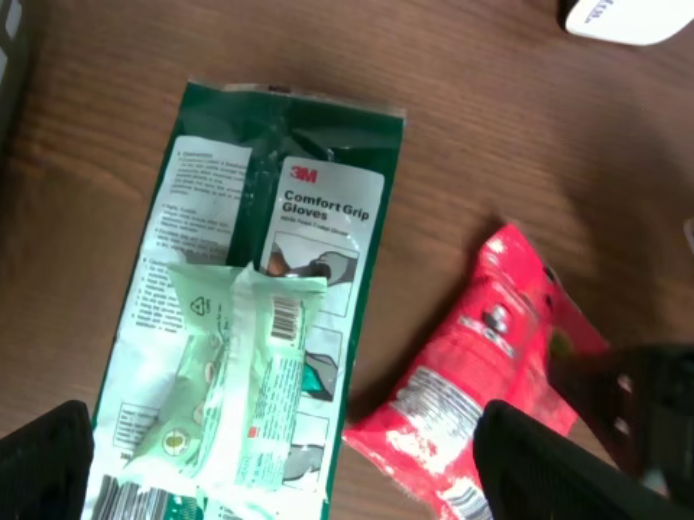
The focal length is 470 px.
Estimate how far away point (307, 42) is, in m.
0.321
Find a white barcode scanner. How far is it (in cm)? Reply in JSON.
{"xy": [633, 22], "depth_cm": 33.5}
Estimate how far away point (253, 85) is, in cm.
29.7
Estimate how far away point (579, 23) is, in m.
0.341
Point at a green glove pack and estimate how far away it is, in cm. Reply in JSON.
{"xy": [271, 201], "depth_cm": 27.2}
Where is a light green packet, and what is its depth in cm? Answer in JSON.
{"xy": [249, 311], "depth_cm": 23.0}
